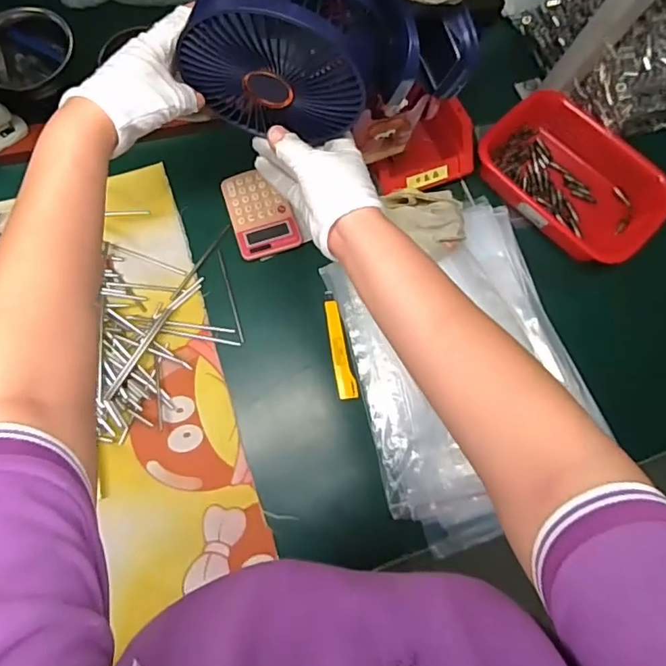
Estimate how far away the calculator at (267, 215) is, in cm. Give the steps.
Opposite edges: (246, 171), (275, 255)
Real span parallel to the image plane ≈ 11.2 cm
Apparent span = √((275 − 246)² + (255 − 171)²) = 89 px
Focal length ≈ 530 px
Distance from the camera = focal length × real span ÷ apparent span = 530 × 11.2 ÷ 89 = 66.7 cm
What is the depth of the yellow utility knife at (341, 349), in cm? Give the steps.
Opposite edges: (328, 298), (350, 400)
Real span parallel to the image plane ≈ 12.1 cm
Apparent span = √((350 − 328)² + (400 − 298)²) = 104 px
Distance from the camera = focal length × real span ÷ apparent span = 530 × 12.1 ÷ 104 = 61.7 cm
